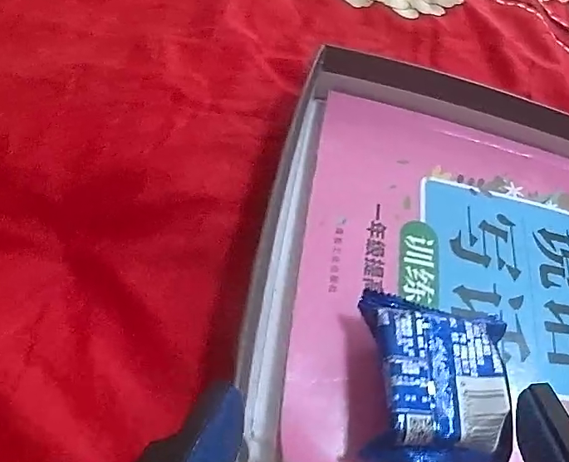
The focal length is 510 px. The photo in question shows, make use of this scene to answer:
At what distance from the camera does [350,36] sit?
31.9cm

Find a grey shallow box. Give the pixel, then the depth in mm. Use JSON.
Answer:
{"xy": [274, 262], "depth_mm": 211}

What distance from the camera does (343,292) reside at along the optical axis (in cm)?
21.9

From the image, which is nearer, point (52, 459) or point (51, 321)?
point (52, 459)

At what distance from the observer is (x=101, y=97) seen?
0.812 ft

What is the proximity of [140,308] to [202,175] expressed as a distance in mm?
69

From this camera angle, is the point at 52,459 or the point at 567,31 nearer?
the point at 52,459

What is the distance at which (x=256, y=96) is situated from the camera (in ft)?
0.89

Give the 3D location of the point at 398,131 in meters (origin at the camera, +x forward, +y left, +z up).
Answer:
(0.277, -0.062, 0.056)

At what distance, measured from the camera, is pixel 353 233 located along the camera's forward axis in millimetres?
237

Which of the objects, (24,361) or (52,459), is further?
(24,361)

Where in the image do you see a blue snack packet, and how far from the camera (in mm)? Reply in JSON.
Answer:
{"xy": [435, 394], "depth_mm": 173}

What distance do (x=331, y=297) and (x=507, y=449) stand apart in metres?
0.10

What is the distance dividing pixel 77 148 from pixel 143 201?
0.05 metres

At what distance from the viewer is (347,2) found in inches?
13.21

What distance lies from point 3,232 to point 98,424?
0.346 feet

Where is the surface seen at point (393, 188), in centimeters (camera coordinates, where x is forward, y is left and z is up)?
(25.6, -5.5, 2.2)

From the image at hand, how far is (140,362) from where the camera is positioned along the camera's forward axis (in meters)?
0.19

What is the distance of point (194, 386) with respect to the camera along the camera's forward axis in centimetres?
19.0
